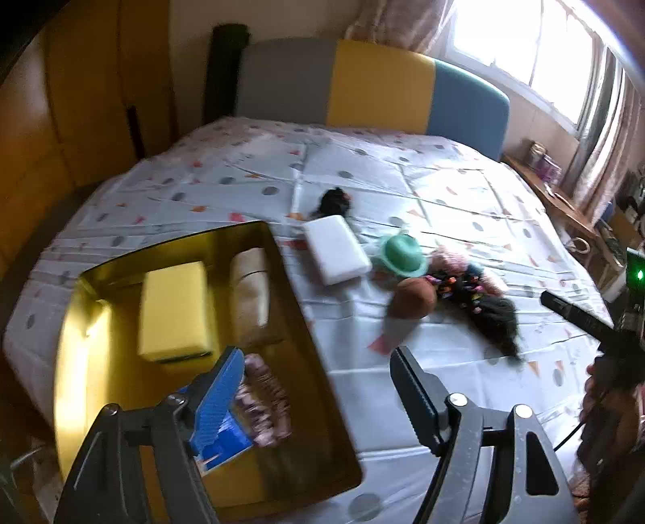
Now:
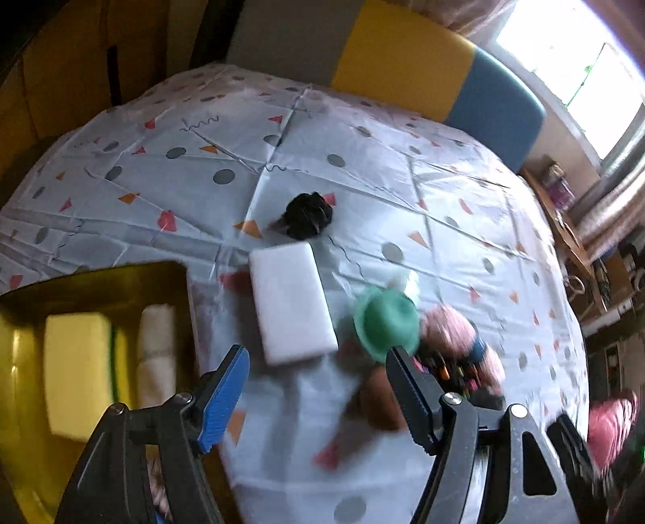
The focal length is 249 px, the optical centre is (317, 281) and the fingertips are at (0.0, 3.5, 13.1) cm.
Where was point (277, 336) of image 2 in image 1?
[330, 264]
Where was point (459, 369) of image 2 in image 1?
[464, 281]
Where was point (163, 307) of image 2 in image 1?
[253, 249]
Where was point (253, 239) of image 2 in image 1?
[301, 221]
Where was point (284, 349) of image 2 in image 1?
[335, 270]
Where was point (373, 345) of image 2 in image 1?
[396, 266]
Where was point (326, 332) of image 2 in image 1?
[361, 258]
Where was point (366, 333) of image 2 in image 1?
[389, 259]
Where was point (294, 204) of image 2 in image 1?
[324, 197]
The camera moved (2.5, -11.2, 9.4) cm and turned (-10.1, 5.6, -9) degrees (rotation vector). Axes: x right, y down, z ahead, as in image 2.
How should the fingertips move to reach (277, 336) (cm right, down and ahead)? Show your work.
Same point in image 1: (330, 264)
Lens distortion: small
With the camera's turn undone = (330, 264) rotated by (10.1, -5.6, 9) degrees = (312, 219)
Parallax in y = 219 - 336 = -117 px
Pixels from centre = 219 - 281 = -62 px
Depth = (focal length × move down - pixels from centre × move ahead) / parallax = (249 × (-11.2) - (-62) × 9.4) / (-117) = (-2788.8 - (-582.8)) / (-117) = -2206 / (-117) = 18.9 cm
Right of the camera = (x - centre x) × depth / focal length = (277 - 317) × 18.9 / 249 = -3.0 cm
Down from the camera = (y - centre y) × depth / focal length = (336 - 281) × 18.9 / 249 = 4.2 cm
Offset = (right, down, depth) - fingertips = (-3.0, 4.2, 18.9) - (0.0, 3.5, 13.1) = (-3.0, 0.7, 5.8) cm
Would the fingertips close on that exact spot? no
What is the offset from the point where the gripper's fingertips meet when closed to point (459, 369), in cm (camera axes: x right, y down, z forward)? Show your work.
Same point in image 1: (464, 281)
Lens distortion: too large to triangulate
Depth ≈ 20.4 cm
Right of the camera ≈ 14.0 cm
Down from the camera ≈ 8.7 cm
Offset = (right, down, depth) - fingertips = (14.0, 8.7, 20.4) - (0.0, 3.5, 13.1) = (14.0, 5.2, 7.3) cm
Would the fingertips close on that exact spot? no
